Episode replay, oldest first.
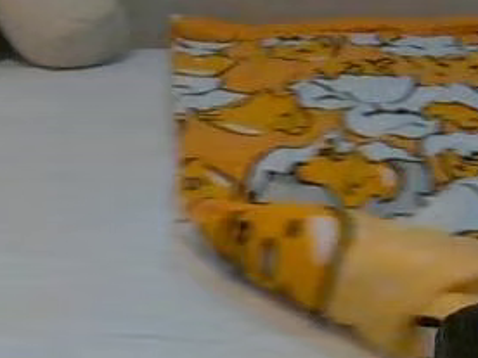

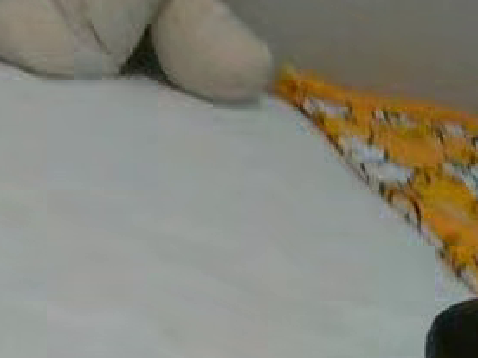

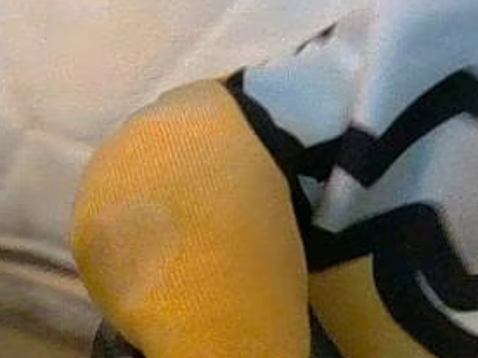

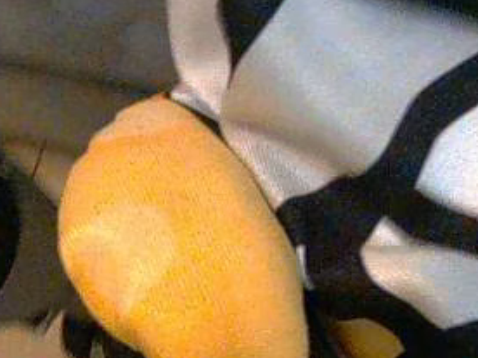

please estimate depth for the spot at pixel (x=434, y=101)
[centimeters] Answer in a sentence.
I'd say 7.8 centimetres.

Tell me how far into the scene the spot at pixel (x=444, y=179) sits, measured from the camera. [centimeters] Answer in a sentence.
That's 7.7 centimetres.

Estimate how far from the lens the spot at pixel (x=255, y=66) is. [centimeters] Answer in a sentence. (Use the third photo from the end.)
That's 115.5 centimetres.

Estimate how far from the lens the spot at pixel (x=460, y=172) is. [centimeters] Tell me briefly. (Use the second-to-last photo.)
About 10.0 centimetres.

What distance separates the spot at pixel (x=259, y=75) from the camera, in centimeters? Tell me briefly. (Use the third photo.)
About 9.7 centimetres.

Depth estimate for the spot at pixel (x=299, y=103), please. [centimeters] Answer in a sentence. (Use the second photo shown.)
It's 126.9 centimetres away.

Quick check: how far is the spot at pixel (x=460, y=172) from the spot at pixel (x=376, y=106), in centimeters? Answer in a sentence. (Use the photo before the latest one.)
The distance is about 1.4 centimetres.

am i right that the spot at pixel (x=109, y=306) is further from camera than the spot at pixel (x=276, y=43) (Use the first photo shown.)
No.

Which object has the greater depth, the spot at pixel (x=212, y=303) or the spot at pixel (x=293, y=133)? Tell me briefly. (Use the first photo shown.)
the spot at pixel (x=293, y=133)

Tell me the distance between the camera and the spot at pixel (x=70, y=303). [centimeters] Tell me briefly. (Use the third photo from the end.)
Estimated at 50.5 centimetres.

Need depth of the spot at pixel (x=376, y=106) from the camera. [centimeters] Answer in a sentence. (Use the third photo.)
The spot at pixel (x=376, y=106) sits about 10.0 centimetres away.

